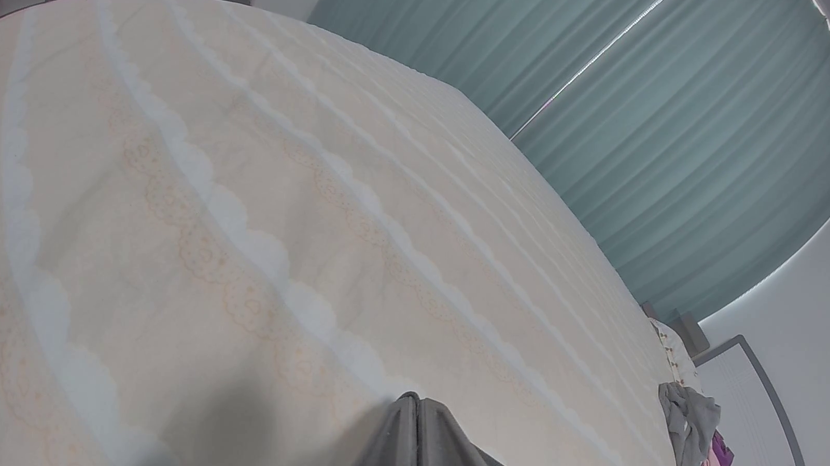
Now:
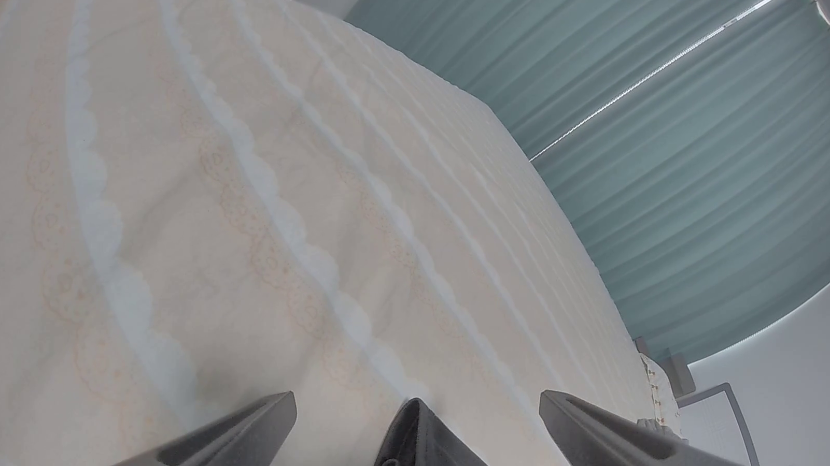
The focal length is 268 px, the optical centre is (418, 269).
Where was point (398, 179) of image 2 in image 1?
[361, 156]
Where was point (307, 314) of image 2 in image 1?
[249, 309]
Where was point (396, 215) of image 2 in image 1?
[360, 191]
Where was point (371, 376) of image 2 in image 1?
[341, 378]
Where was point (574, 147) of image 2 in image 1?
[552, 120]
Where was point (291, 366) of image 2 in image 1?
[231, 376]
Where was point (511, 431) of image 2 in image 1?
[529, 420]
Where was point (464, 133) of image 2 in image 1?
[435, 113]
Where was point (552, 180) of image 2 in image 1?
[538, 153]
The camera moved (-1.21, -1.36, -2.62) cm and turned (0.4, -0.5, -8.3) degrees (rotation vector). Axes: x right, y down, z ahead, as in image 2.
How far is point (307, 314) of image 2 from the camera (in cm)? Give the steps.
Same point in image 1: (249, 309)
Lens distortion: too large to triangulate
Depth ≈ 11.3 cm
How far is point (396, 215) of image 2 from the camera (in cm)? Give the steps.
Same point in image 1: (360, 191)
Lens distortion: small
Corrected for the turn = (360, 191) rotated by (-0.4, 0.5, 8.3) degrees = (374, 186)
Shift in y = 186 - 215 = -29 px
Pixels from centre = 186 - 269 = -83 px
Depth = (focal length × move down - pixels from centre × move ahead) / shift = (268 × (-1.36) - (-83) × (-2.62)) / (-29) = (-364.48 - 217.46) / (-29) = -581.94 / (-29) = 20.1 cm
